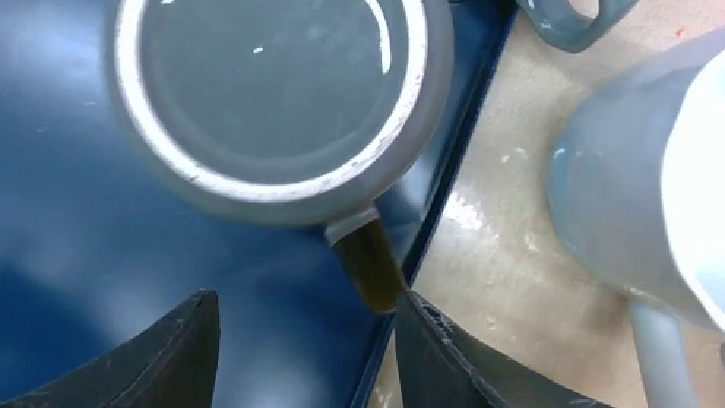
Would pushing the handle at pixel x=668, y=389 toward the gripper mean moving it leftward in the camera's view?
Yes.
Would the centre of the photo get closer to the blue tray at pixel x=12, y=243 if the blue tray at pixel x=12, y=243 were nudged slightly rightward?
Yes.
